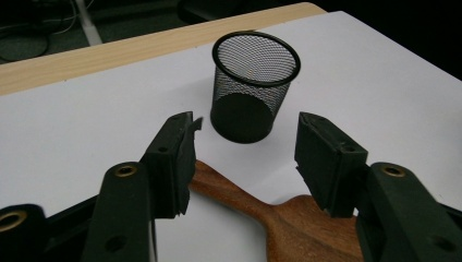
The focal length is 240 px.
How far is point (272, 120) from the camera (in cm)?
28.4
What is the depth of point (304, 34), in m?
0.471
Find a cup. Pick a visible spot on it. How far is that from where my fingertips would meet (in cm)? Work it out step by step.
Where the fingertips would meet: pixel (251, 146), depth ≈ 11.4 cm
Cup: pixel (255, 59), depth ≈ 27.3 cm
Forward = object depth - fingertip depth = 27.3 - 11.4 = 15.9 cm
Right of the fingertips ≈ 1.9 cm
Down from the fingertips ≈ -9.0 cm
Straight-line distance = √(forward² + right² + down²) = √(15.9² + 1.9² + (-9.0)²) = 18.4 cm
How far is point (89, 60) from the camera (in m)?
0.378
